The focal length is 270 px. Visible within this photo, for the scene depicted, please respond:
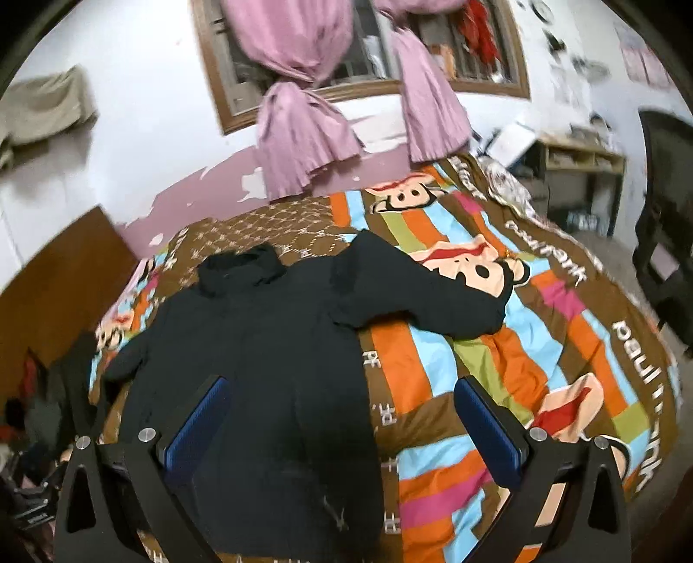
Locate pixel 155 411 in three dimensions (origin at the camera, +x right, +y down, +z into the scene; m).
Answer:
(-0.351, 0.207, 0.383)

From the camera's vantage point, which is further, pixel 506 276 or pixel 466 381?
pixel 506 276

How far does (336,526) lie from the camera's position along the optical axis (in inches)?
9.57

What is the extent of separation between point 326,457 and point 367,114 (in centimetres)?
132.4

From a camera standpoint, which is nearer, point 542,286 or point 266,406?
point 266,406

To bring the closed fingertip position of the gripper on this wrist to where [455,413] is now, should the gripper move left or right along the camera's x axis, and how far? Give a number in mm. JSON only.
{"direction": "right", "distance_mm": 163}

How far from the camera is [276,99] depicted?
916mm

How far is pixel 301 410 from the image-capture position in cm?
37.4

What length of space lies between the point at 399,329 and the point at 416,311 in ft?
0.153

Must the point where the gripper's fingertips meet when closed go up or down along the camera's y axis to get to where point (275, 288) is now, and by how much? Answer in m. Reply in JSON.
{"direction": "up", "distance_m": 0.069}

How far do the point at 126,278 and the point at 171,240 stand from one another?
43.4 centimetres

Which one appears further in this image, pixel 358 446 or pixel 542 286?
pixel 542 286

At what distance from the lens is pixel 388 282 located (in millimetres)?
445

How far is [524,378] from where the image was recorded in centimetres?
38.5

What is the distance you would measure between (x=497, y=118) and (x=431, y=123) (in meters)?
0.466

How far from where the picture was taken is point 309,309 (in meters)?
0.524

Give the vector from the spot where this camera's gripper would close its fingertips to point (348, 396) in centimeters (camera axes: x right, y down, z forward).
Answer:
(0.8, 10.3, 24.6)

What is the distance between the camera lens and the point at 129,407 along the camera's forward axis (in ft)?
1.279

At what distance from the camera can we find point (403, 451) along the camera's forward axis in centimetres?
34.2

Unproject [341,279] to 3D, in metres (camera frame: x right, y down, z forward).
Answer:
(0.000, -0.044, 0.516)

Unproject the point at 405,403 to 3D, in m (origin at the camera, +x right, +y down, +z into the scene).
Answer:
(0.097, 0.155, 0.379)

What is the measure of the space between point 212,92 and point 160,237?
34.22 inches

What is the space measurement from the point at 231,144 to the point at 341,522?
4.636ft

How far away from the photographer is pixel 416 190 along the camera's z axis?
1024 mm

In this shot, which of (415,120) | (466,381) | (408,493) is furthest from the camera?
(415,120)

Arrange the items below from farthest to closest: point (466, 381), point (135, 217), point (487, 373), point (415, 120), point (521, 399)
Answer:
point (135, 217) → point (415, 120) → point (487, 373) → point (521, 399) → point (466, 381)

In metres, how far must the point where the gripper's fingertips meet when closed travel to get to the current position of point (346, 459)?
0.252
